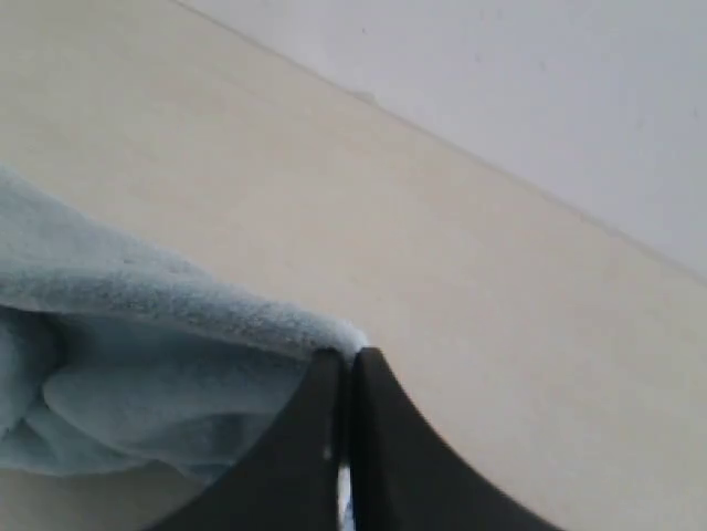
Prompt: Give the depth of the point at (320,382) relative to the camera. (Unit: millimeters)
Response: 98 millimeters

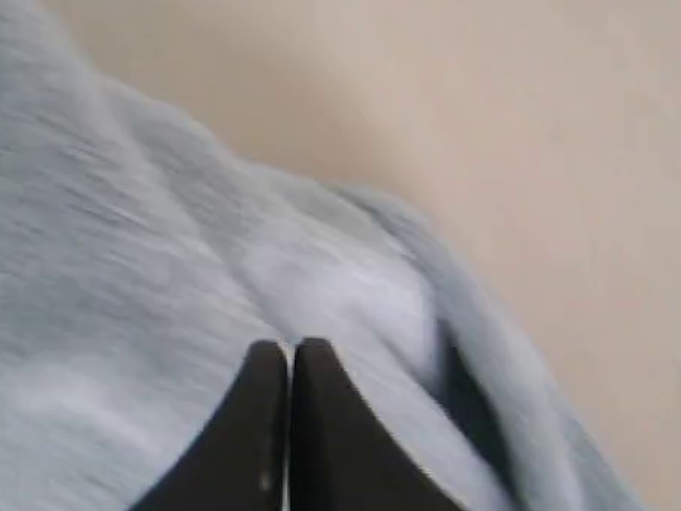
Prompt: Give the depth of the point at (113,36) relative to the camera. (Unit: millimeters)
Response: 227 millimeters

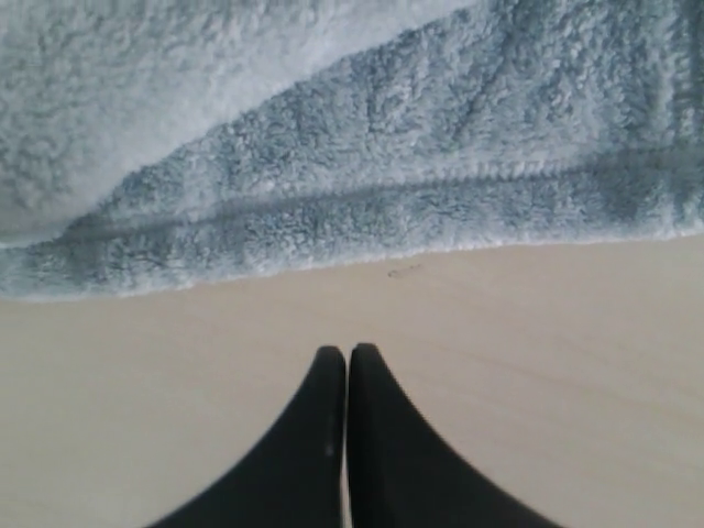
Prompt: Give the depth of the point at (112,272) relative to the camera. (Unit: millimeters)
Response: 152 millimeters

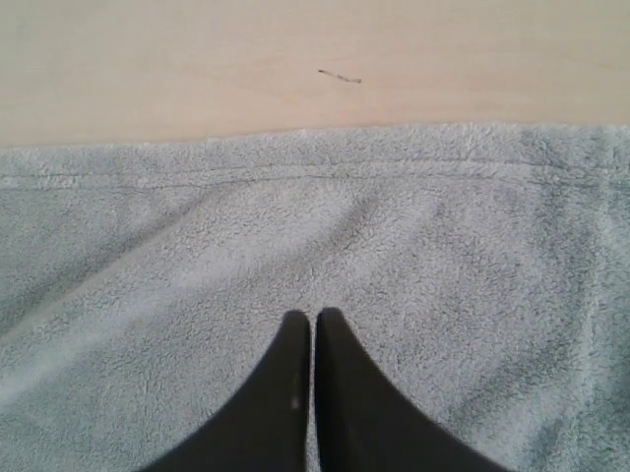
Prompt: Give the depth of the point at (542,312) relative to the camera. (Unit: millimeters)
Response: 185 millimeters

